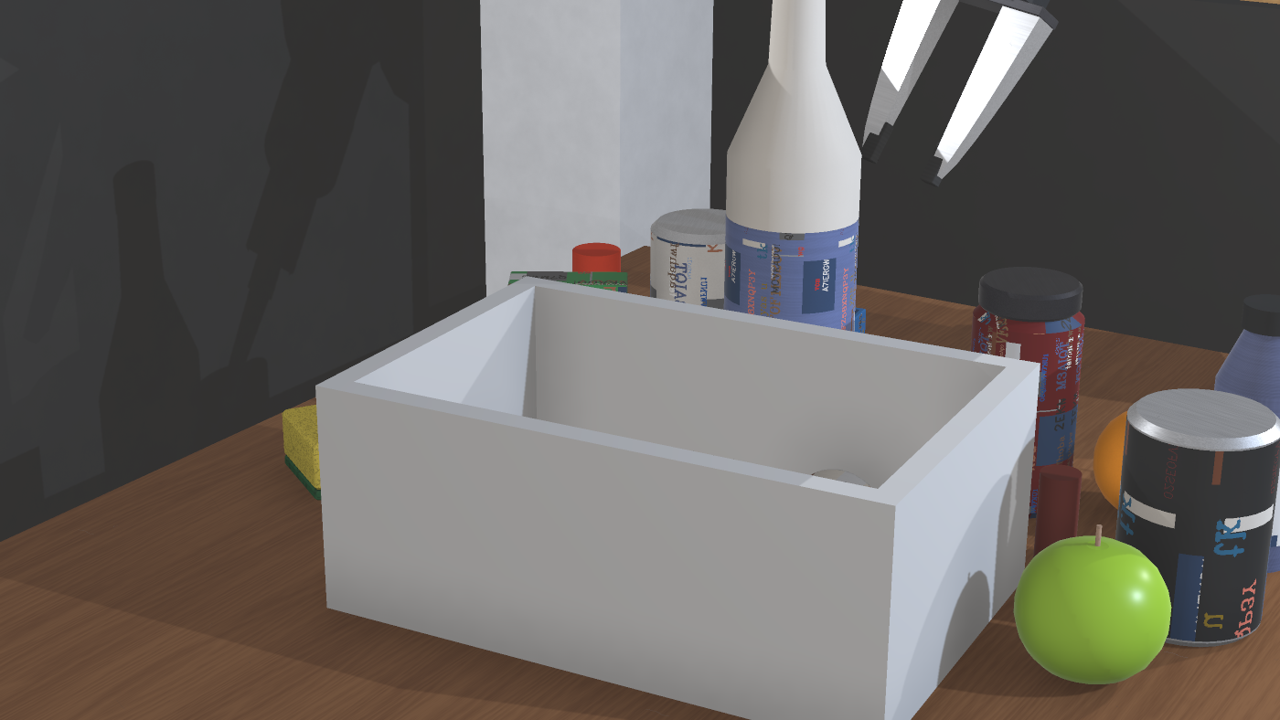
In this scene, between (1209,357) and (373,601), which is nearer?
(373,601)

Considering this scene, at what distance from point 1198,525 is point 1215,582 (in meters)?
0.031

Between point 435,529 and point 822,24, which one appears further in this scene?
point 822,24

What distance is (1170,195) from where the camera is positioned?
1525mm

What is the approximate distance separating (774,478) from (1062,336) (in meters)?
0.279

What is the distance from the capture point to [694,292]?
1248 mm

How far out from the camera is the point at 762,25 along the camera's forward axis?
65.60 inches

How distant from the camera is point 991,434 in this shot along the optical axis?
97.9cm

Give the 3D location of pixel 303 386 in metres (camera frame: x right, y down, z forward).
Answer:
(-0.257, 0.020, 1.570)

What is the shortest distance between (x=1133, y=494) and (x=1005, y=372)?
86mm

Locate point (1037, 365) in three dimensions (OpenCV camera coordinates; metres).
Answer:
(0.199, 0.003, 1.033)

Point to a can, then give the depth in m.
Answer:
(1202, 506), 0.978 m

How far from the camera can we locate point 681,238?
124.1cm

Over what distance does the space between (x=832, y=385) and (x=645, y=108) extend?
5.957 ft

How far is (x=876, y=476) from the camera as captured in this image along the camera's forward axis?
1084 mm

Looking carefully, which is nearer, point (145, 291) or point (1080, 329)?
point (1080, 329)

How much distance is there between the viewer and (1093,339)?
143.3cm

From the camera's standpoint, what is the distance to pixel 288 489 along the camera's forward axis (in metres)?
1.181
